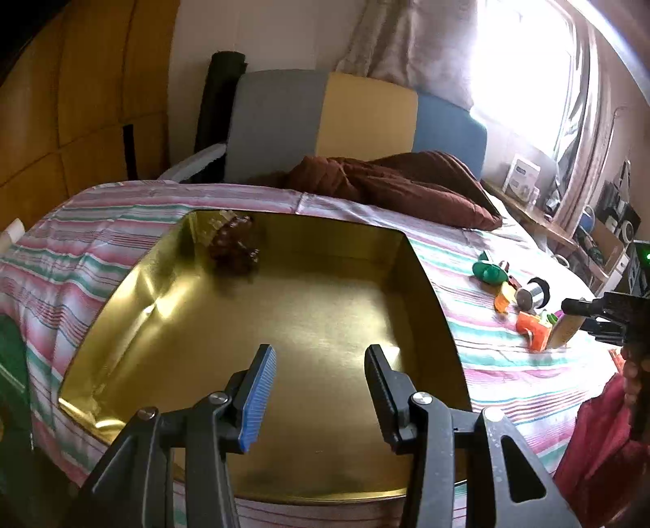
How far away from the viewer does the point at (525, 328) sit (centimetres)? No need to be exact.
=> 27
what is distance of the point at (282, 225) to the camera
In centimetres, please. No need to be exact.
=> 30
What depth would a depth sensor at the camera report for the point at (263, 126) (centimetres)? No need to be exact.
=> 84
Estimate how far from the lens the point at (254, 226) is. In centimetres, please. No need to be exact.
=> 29
Between the point at (254, 226) and the point at (296, 346), how far is it (centimetres)? No need to be exact.
=> 16
